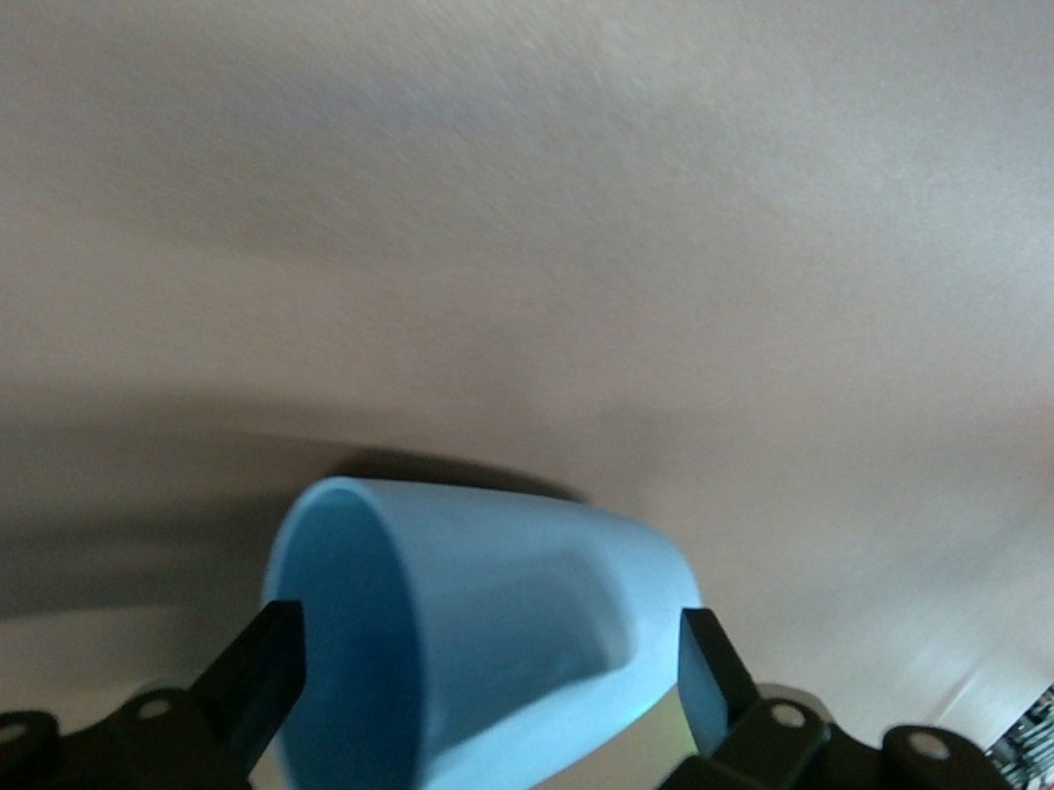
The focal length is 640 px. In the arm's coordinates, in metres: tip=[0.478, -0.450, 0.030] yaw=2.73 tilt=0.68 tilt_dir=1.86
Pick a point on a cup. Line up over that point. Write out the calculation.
Cup: pixel (513, 618)
Where the gripper would land: (492, 643)
Error right in the image ≈ -0.001 m
Error up in the image ≈ 0.031 m
Image right, in the arm's axes = (cos(yaw), sin(yaw)) = (cos(2.73), sin(2.73)) = (-0.916, 0.400)
Image up, in the arm's axes = (-sin(yaw), cos(yaw)) = (-0.400, -0.916)
Move = error right * image right + error up * image up = -0.001 * (-0.916, 0.400) + 0.031 * (-0.400, -0.916) = (-0.011, -0.029) m
New position = tip + move = (0.478, -0.450) + (-0.011, -0.029) = (0.467, -0.479) m
Length of the move = sqrt((-0.011)^2 + (-0.029)^2) = 0.031 m
Lined up before moving (within 0.02 m)? 0.031 >= 0.02, so no
